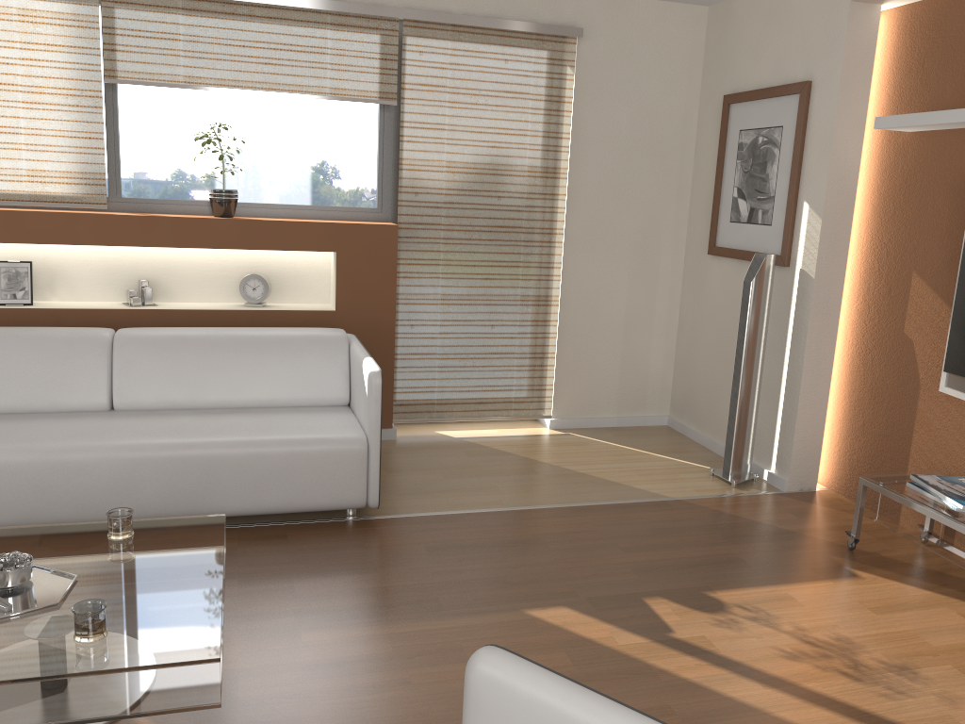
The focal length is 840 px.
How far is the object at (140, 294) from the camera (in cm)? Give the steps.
Endpoints: (125, 303), (155, 303)
Physical size ≈ 15.8 cm
Size in the image = 155 − 125 = 30 px
Depth = focal length × physical size / size in the image = 840 × 15.8 / 30 = 442.4 cm
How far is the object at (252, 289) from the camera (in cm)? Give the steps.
Endpoints: (254, 273), (254, 305)
Physical size ≈ 17.4 cm
Size in the image = 305 − 273 = 32 px
Depth = focal length × physical size / size in the image = 840 × 17.4 / 32 = 456.7 cm
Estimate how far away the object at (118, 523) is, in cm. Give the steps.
Endpoints: (119, 507), (119, 540)
Physical size ≈ 10.3 cm
Size in the image = 540 − 507 = 33 px
Depth = focal length × physical size / size in the image = 840 × 10.3 / 33 = 262.2 cm
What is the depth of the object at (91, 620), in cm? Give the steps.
Endpoints: (89, 599), (89, 642)
Physical size ≈ 10.5 cm
Size in the image = 642 − 599 = 43 px
Depth = focal length × physical size / size in the image = 840 × 10.5 / 43 = 205.1 cm
